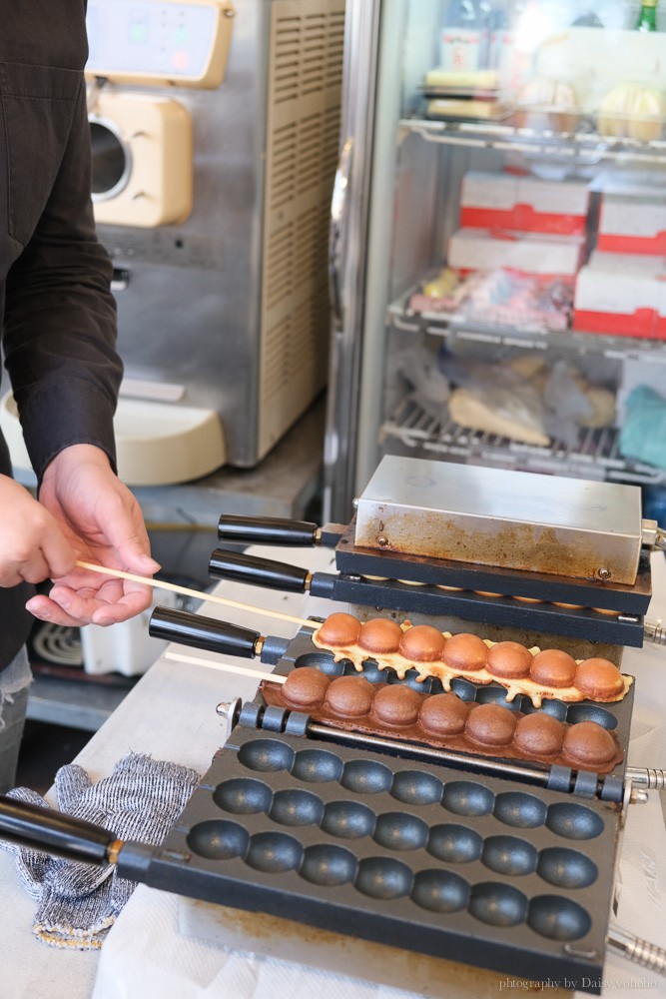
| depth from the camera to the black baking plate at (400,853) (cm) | 100 |
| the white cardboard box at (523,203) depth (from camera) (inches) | 85 |
